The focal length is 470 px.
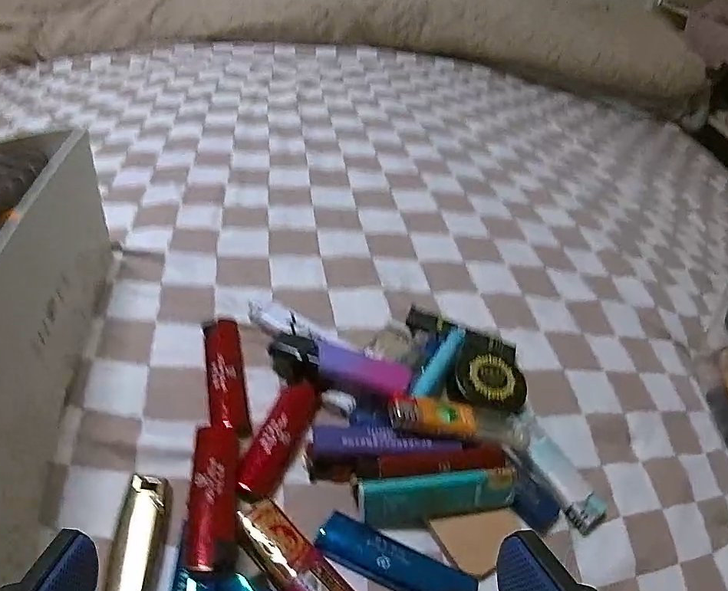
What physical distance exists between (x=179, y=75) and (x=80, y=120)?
197mm

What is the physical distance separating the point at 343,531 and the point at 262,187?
32.9 cm

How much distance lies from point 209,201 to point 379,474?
293 mm

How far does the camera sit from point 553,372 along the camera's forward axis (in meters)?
0.312

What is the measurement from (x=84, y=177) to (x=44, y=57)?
82.6 centimetres

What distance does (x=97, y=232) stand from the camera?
0.987 ft

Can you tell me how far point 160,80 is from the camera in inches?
25.70

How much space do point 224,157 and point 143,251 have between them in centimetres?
17.3

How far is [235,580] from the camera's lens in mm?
172

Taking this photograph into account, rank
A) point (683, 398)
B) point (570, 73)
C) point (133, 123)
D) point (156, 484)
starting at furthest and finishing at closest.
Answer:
point (570, 73)
point (133, 123)
point (683, 398)
point (156, 484)

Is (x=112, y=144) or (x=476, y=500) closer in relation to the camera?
(x=476, y=500)

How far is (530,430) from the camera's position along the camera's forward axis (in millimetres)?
259

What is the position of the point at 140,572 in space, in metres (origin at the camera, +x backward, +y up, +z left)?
(-0.165, -0.120, 0.098)

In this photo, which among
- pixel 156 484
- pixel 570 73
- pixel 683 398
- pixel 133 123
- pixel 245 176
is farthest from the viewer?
pixel 570 73

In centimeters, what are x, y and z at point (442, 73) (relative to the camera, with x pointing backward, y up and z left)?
(-84.0, 43.5, -15.9)

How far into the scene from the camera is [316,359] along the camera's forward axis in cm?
26.3

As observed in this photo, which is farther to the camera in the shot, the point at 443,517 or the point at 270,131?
the point at 270,131

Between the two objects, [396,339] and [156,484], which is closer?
[156,484]

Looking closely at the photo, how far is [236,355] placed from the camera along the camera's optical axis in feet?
0.888

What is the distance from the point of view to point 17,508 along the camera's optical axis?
0.159 meters

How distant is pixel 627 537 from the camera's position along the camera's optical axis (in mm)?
220

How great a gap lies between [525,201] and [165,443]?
432mm

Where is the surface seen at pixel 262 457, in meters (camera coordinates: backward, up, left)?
(-0.224, -0.081, 0.051)
